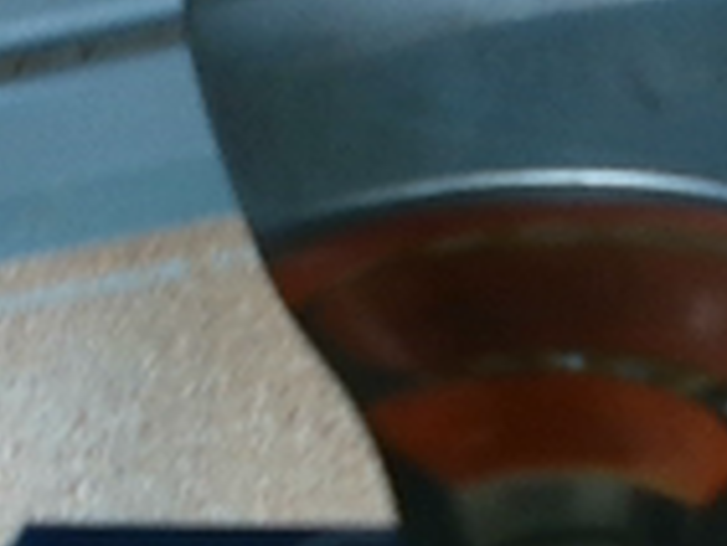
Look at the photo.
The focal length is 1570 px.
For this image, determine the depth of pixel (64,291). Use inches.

10.6 inches from the camera.

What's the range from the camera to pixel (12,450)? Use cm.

Estimated at 27.1 centimeters.

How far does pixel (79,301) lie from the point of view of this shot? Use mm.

Approximately 269 millimeters.

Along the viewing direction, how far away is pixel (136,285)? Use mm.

Roughly 268 millimeters from the viewpoint.

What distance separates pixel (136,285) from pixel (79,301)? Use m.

About 0.010 meters.

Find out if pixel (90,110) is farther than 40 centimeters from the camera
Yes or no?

no

